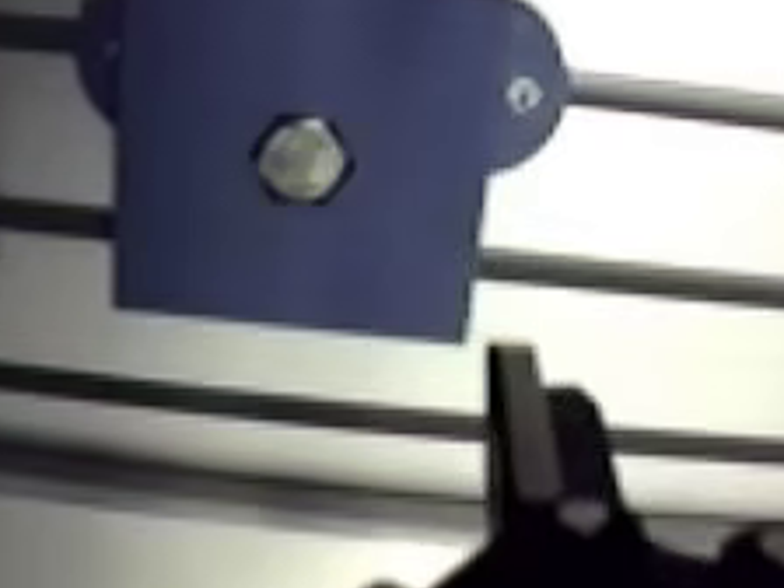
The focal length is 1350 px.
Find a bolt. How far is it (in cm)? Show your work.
Location: (299, 152)
Endpoints: (281, 119), (321, 200)
Apparent span = sqrt((321 - 281)^2 + (200 - 119)^2) = 90 px
Real span: about 1.7 cm
Depth = focal length * real span / apparent span = 1350 * 1.7 / 90 = 25.5 cm
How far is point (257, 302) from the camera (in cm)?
27.3
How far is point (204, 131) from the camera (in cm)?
25.8
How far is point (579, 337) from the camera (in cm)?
35.6
